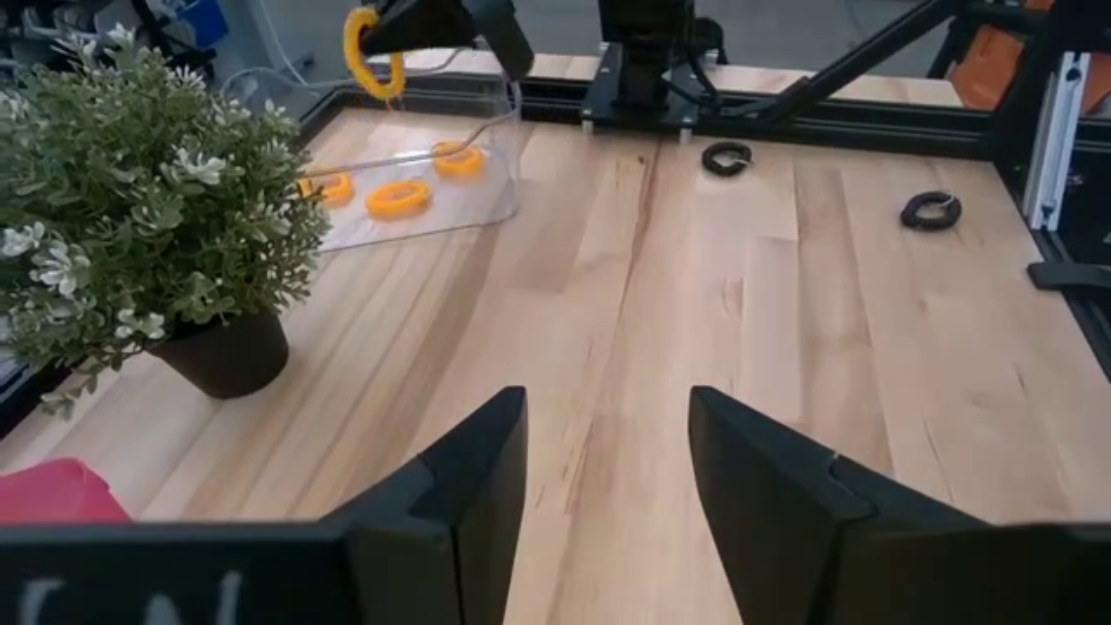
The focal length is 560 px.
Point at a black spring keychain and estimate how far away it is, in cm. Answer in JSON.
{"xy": [738, 153], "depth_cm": 58.2}
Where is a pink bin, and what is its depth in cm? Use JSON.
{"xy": [52, 493], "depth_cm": 29.4}
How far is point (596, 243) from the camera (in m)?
0.49
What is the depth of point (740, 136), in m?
0.60
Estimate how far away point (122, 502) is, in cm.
34.3
